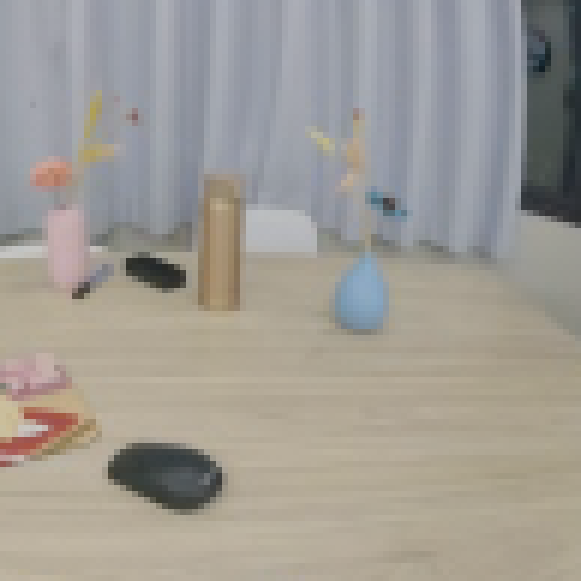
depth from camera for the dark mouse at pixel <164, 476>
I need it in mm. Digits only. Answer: 424
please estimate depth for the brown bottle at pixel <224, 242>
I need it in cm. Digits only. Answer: 78.7
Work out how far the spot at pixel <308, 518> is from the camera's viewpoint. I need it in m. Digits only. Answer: 0.440
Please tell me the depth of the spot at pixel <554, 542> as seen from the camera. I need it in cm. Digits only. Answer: 45.4
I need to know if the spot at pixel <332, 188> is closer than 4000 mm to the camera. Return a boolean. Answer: true
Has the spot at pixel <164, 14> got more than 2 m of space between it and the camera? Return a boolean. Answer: false
